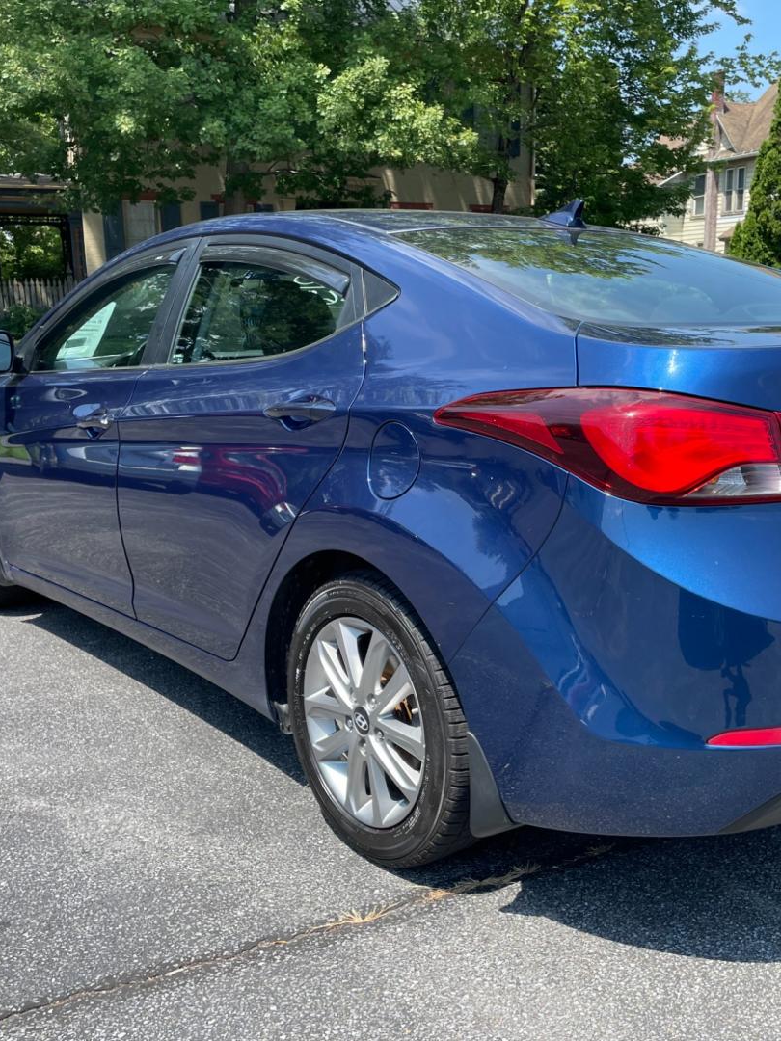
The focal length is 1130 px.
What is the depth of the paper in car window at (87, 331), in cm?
414.5
